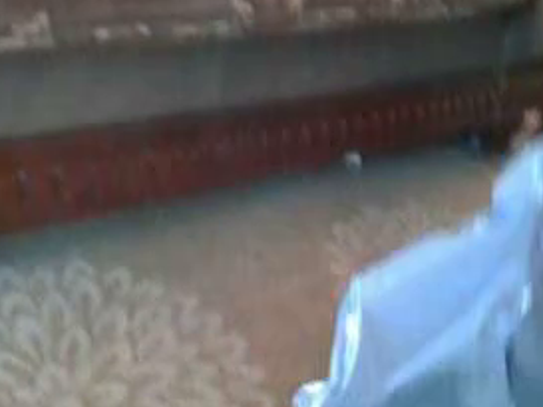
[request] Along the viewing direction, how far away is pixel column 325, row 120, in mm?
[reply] 1002 mm
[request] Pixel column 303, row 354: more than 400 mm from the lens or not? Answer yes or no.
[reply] yes
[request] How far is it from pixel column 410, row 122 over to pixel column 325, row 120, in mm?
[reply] 208 mm
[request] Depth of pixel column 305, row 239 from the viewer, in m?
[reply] 1.011 m
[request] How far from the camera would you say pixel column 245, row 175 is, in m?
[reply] 0.924 m
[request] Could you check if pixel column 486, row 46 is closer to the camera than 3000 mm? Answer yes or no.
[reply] yes
